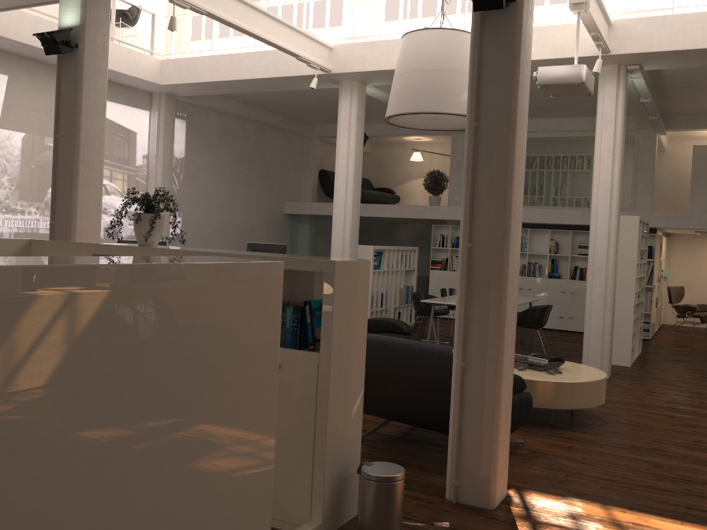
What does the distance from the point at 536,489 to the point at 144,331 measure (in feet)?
13.5

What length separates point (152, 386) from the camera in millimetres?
3267

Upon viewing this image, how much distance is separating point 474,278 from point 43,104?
10.6m

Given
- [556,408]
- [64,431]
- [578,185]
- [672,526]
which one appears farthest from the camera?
[578,185]

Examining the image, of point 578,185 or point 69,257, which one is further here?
point 578,185

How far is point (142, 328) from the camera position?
3.18m

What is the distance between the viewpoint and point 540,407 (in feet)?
25.9

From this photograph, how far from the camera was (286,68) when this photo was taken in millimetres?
12951

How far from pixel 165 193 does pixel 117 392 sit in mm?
2987

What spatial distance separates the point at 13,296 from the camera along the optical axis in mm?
2596

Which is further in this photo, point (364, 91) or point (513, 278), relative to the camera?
point (364, 91)

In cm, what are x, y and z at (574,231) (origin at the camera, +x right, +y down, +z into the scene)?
(548, -83, 1729)

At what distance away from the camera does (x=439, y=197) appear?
65.0ft

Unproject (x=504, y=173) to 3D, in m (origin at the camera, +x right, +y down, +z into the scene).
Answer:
(1.17, -0.71, 5.39)

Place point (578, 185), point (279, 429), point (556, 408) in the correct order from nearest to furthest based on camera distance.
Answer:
point (279, 429) < point (556, 408) < point (578, 185)

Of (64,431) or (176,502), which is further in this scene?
(176,502)

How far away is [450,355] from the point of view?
622 centimetres

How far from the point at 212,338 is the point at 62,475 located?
1.01 meters

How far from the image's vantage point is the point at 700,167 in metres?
16.6

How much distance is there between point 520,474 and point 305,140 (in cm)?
1601

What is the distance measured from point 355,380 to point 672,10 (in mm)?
8064

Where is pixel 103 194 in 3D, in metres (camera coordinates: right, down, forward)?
(-5.14, -1.46, 14.46)

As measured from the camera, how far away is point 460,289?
18.3ft
